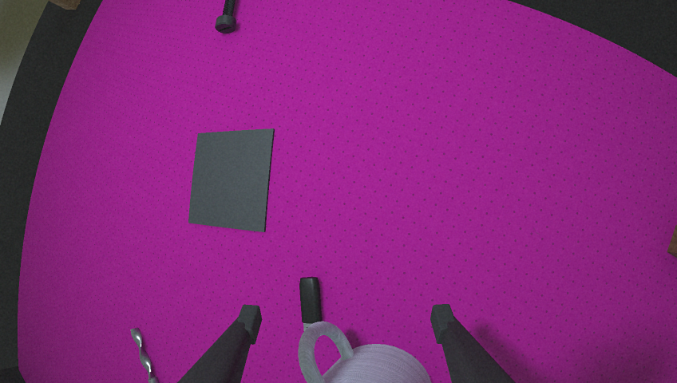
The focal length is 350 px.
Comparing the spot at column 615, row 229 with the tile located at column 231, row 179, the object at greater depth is the tile located at column 231, row 179.
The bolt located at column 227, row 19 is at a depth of 0.32 meters.
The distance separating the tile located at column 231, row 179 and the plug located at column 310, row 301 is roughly 0.13 meters.
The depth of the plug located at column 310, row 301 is 0.27 meters.
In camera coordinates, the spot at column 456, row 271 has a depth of 0.24 meters.
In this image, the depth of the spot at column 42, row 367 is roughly 0.45 meters.
